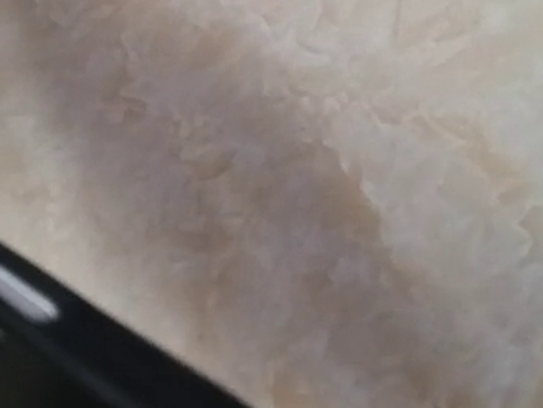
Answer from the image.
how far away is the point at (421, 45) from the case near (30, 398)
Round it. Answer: 0.27 m
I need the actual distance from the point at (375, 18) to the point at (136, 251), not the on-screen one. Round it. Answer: 0.15 m
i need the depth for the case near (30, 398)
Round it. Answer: 0.12 m
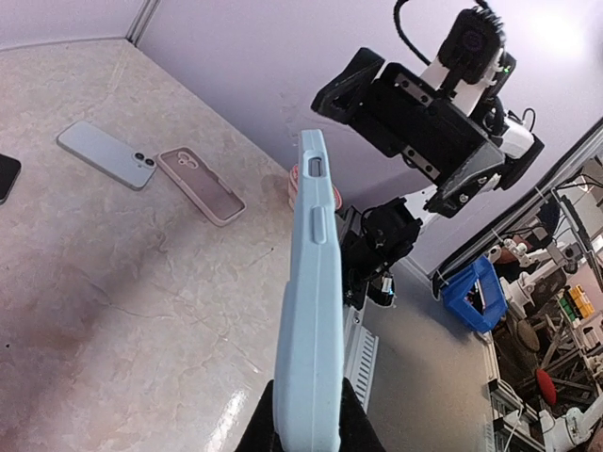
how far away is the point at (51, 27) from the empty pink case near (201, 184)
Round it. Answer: 0.50 m
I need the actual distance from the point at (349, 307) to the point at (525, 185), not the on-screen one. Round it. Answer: 0.50 m
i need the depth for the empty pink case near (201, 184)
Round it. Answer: 0.49 m
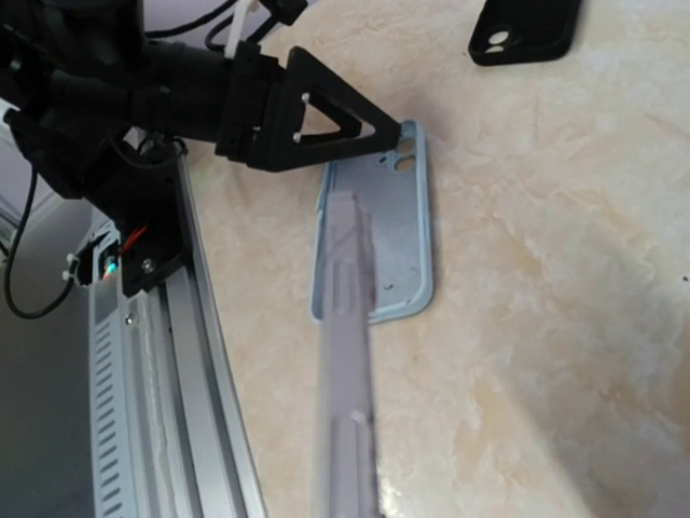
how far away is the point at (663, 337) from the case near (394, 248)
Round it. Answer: 0.16 m
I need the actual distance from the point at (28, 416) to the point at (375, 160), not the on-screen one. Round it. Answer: 0.36 m
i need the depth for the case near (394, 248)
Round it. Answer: 0.33 m
